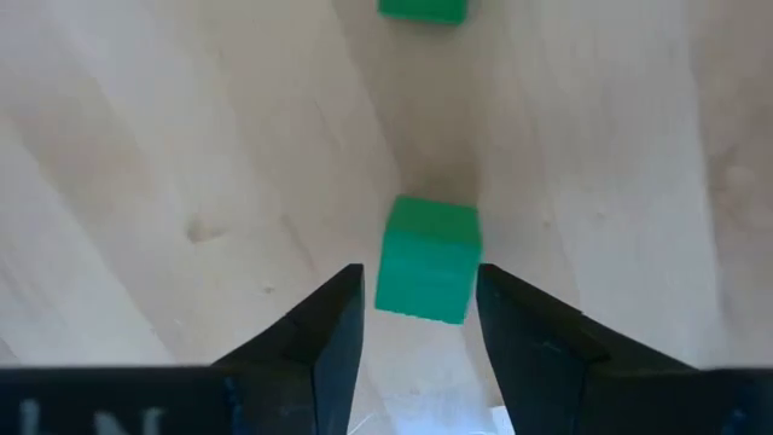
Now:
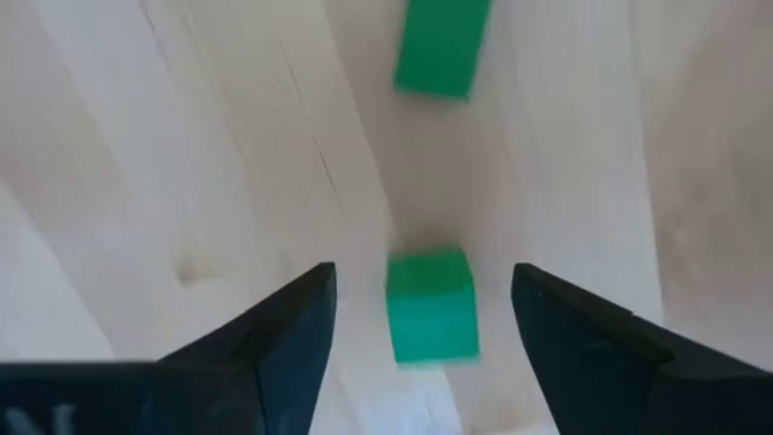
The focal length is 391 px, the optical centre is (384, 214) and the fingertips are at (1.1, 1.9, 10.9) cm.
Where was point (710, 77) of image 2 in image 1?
out of view
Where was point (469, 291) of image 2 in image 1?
[473, 250]
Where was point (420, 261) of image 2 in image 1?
[423, 208]
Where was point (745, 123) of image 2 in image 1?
out of view
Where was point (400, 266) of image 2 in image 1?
[401, 210]
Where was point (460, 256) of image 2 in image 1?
[471, 215]
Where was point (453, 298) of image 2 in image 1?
[456, 251]
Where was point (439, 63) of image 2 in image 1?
out of view
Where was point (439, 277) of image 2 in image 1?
[442, 228]
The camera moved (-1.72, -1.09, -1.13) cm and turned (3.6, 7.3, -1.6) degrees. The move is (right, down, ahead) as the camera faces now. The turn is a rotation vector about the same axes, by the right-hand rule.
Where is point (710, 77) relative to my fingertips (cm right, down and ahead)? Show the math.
Same point in image 1: out of view, so can't triangulate
Depth ~ 13.2 cm
Right of the camera ~ 11.2 cm
Down from the camera ~ -4.7 cm
Offset = (right, down, depth) - fingertips = (11.2, -4.7, 13.2) - (1.1, 1.9, 10.9) = (10.1, -6.6, 2.3) cm
Between the fingers? no
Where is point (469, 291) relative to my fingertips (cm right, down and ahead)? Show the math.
Same point in image 1: (473, 250)
Lens distortion: small
With the camera's turn undone = (473, 250) rotated by (-3.6, -7.3, 1.6) degrees = (421, 276)
Shift in x = 421 - 469 = -48 px
Pixels from centre = 421 - 384 = 37 px
Depth = (focal length * move right - pixels from centre * move ahead) / shift = (391 * (-1.72) - 37 * (-1.13)) / (-48) = (-672.52 - (-41.81)) / (-48) = -630.71 / (-48) = 13.1 cm
Right of the camera = (x - centre x) * depth / focal length = (469 - 384) * 13.1 / 391 = 2.8 cm
Down from the camera = (y - centre y) * depth / focal length = (291 - 214) * 13.1 / 391 = 2.6 cm
Offset = (right, down, depth) - fingertips = (2.8, 2.6, 13.1) - (1.1, 1.9, 10.9) = (1.7, 0.7, 2.2) cm
Between the fingers? no
